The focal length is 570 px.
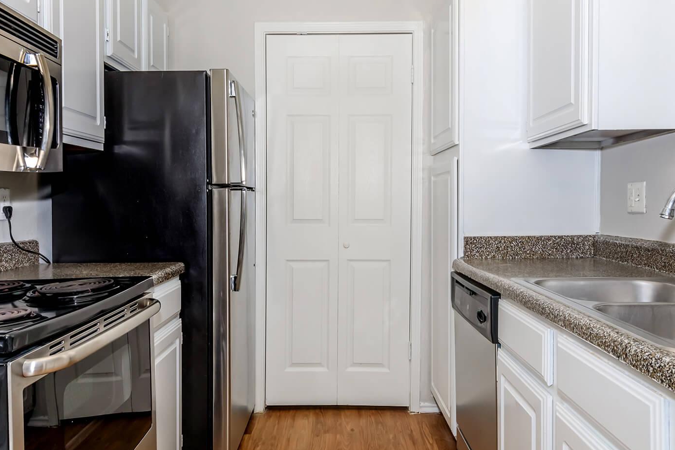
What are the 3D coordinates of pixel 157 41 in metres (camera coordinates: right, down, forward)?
(-0.88, -0.90, 2.70)

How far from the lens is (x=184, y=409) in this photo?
229 cm

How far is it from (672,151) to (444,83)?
102 cm

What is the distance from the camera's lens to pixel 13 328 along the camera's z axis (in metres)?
1.06

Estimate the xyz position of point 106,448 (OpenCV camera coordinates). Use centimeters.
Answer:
(-58, 56, 141)

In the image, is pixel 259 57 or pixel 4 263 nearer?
pixel 4 263

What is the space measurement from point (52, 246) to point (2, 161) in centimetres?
90

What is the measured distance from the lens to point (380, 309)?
314 cm

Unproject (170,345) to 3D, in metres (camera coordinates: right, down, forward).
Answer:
(-0.62, 0.44, 2.07)

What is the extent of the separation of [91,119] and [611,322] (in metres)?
1.72

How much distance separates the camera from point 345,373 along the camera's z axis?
10.3ft

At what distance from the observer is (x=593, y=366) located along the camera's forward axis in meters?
1.21

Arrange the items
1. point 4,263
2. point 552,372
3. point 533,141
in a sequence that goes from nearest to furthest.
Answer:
point 552,372 → point 4,263 → point 533,141

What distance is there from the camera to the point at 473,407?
2.19m

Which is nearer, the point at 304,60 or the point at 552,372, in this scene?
the point at 552,372

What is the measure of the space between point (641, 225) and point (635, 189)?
0.13 m

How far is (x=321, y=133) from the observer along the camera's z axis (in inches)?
121

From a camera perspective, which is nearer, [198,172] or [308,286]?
[198,172]

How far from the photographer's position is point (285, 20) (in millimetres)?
3027

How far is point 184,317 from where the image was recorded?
2.23 meters

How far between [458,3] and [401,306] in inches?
61.2

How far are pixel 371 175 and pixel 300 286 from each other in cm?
71

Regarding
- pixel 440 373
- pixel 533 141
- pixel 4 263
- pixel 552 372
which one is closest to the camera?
pixel 552 372
